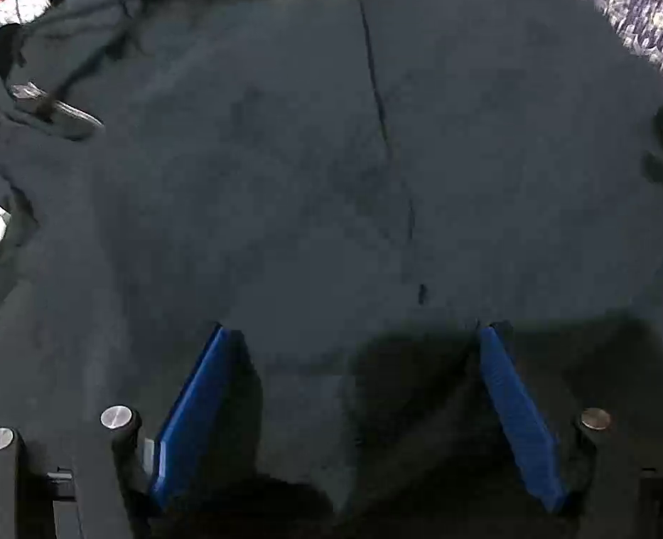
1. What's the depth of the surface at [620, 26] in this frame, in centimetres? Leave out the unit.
19.8
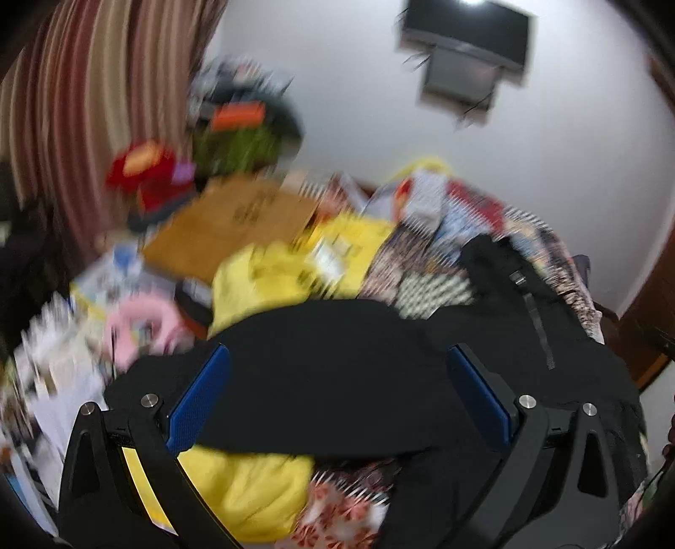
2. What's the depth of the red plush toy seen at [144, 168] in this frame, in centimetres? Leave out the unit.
63.8
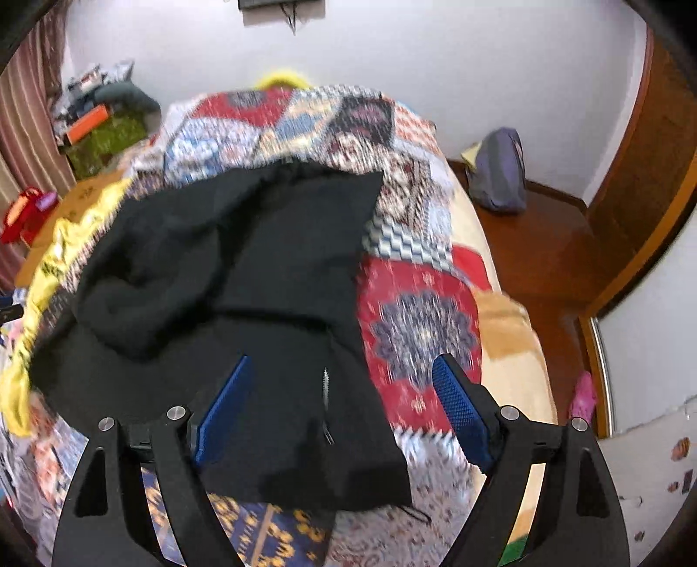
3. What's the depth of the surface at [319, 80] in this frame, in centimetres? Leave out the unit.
106.3
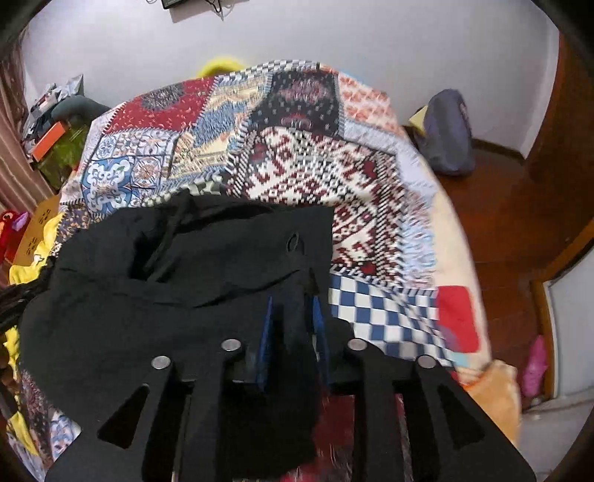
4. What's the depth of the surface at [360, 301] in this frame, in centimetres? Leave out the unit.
19.6
